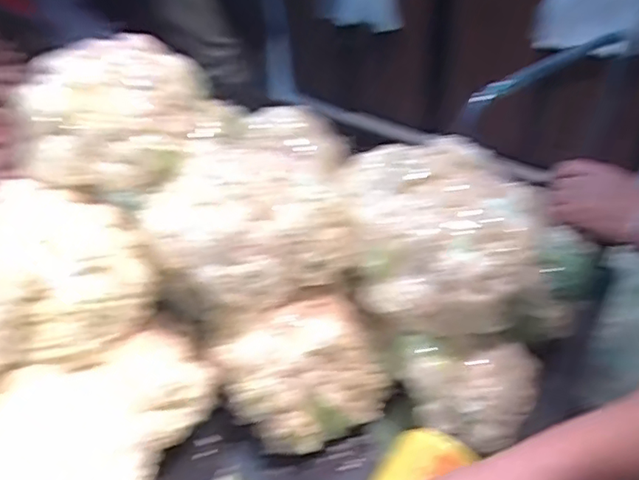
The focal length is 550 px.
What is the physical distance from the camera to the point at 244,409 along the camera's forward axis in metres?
0.583

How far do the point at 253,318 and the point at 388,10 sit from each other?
2.009m

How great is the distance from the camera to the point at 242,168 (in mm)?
584

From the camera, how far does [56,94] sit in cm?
58.7

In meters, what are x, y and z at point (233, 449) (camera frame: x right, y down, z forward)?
(-0.103, 0.250, 0.656)

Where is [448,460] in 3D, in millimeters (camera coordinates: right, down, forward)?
(126, 215, 539)

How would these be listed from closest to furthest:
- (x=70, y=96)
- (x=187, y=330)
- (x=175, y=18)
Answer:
(x=70, y=96)
(x=187, y=330)
(x=175, y=18)

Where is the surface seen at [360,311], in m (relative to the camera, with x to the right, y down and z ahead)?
(0.045, 0.079, 0.611)

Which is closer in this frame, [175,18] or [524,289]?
[524,289]

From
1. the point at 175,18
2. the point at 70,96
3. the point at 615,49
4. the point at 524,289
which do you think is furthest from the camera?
the point at 615,49

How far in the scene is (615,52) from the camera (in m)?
1.682

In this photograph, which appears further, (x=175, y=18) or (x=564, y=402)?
(x=175, y=18)

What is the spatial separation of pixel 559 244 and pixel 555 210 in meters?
0.044

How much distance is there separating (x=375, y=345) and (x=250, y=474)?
21.0cm

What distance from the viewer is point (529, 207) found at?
542mm

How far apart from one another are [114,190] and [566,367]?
3.110ft

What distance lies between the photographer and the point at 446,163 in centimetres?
58.0

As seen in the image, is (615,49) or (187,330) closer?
(187,330)

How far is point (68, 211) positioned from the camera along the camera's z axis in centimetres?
62.0

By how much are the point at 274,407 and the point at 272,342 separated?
2.74 inches

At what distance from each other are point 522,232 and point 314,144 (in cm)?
36.0

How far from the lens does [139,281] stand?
23.58 inches

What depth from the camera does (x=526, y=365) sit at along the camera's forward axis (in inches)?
24.18
